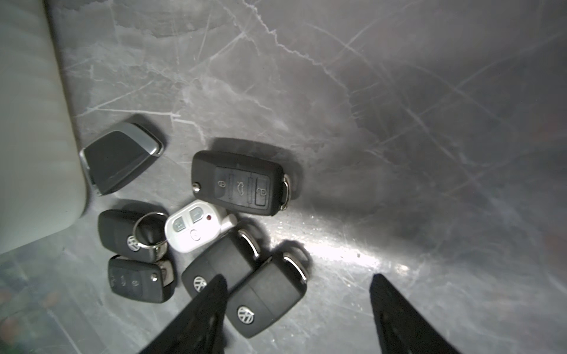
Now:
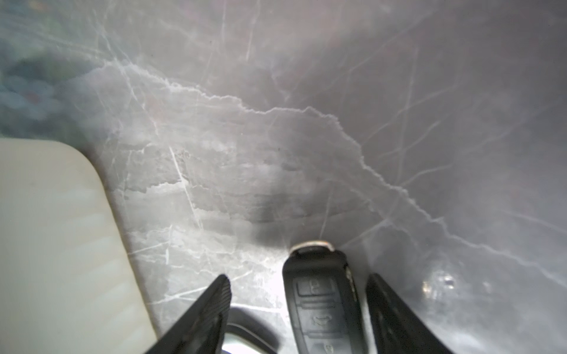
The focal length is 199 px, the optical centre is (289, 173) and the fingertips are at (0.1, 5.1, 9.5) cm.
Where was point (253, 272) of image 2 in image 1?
[154, 81]
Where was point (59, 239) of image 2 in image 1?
out of view
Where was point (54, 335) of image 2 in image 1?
out of view
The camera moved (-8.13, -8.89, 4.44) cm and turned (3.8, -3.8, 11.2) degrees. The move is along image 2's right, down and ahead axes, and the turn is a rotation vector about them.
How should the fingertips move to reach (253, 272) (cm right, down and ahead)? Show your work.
Same point in image 1: (154, 81)
Lens distortion: small, but non-square pixels can throw off triangulation
Depth ≈ 11.7 cm
Right of the camera ≈ -2.2 cm
Down from the camera ≈ 5.5 cm
Offset = (right, down, depth) − fingertips = (-2.2, 5.5, 11.7) − (0.1, 5.1, 9.5) = (-2.3, 0.4, 2.2) cm
Between the fingers? no
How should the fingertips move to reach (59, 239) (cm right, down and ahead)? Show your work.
Same point in image 1: out of view, so can't triangulate
Depth ≈ 10.8 cm
Right of the camera ≈ -12.6 cm
Down from the camera ≈ 3.4 cm
Offset = (right, down, depth) − fingertips = (-12.6, 3.4, 10.8) − (0.1, 5.1, 9.5) = (-12.7, -1.7, 1.3) cm
Between the fingers? no
